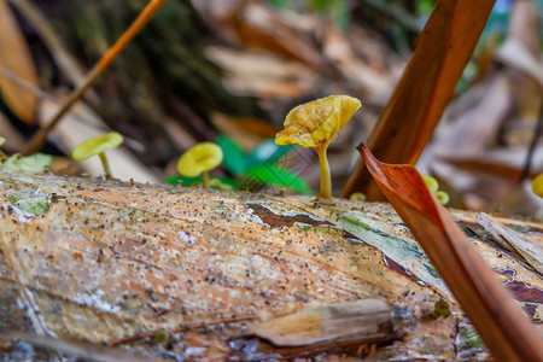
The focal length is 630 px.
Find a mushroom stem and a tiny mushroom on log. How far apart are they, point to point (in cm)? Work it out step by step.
Mushroom stem: pixel (325, 175), depth ≈ 16.6 cm
Tiny mushroom on log: pixel (319, 129), depth ≈ 15.2 cm
Offset in the image plane ≈ 1.1 cm
Depth offset = 16.6 - 15.2 = 1.4 cm
Straight-line distance = √(offset in the image plane² + depth offset²) = √(1.1² + 1.4²) = 1.8 cm
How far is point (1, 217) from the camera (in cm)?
14.1
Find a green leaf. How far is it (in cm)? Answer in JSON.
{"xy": [278, 177], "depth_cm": 21.2}
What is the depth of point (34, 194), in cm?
15.0
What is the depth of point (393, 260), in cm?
15.0
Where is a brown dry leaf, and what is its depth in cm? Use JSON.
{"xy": [331, 325], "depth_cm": 13.1}
